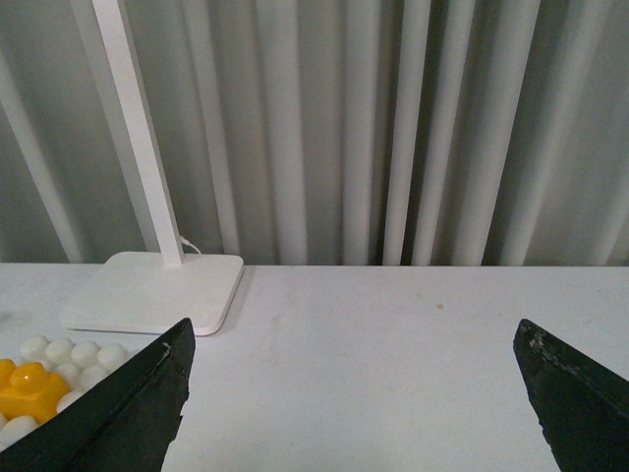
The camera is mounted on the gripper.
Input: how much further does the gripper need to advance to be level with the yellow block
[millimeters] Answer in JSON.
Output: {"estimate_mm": 154}
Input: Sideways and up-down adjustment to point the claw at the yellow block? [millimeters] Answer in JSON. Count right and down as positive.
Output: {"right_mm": -259, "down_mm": 217}
